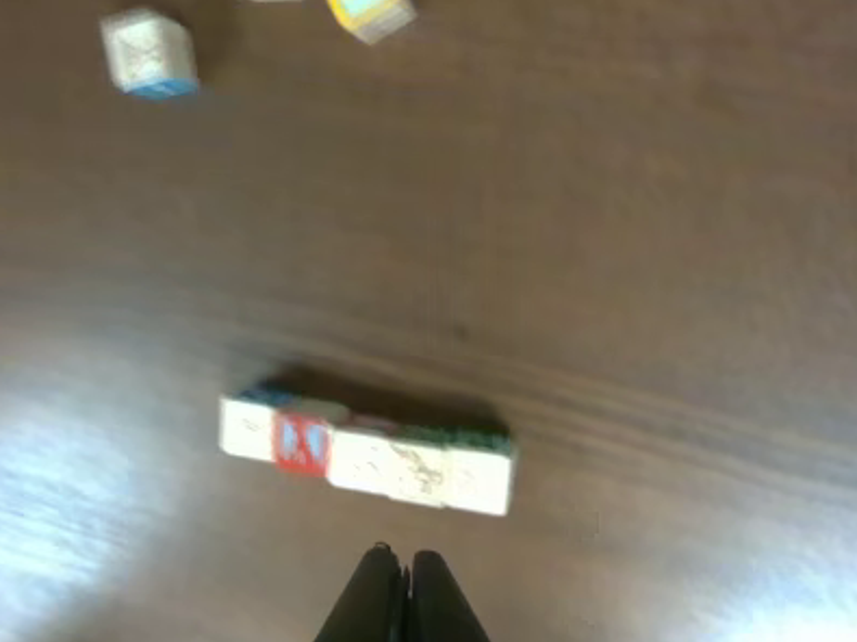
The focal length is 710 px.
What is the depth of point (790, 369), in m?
0.321
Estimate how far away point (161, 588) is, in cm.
44.1
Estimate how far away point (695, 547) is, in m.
0.346
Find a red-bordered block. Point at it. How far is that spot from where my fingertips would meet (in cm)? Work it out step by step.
Where the fingertips would meet: at (397, 586), depth ≈ 9.5 cm
Red-bordered block: at (302, 434), depth ≈ 36.2 cm
Forward = object depth − fingertip depth = 36.2 − 9.5 = 26.7 cm
Right of the fingertips ≈ -4.9 cm
Down from the fingertips ≈ 2.0 cm
Total distance = √(forward² + right² + down²) = √(26.7² + (-4.9)² + 2.0²) = 27.2 cm
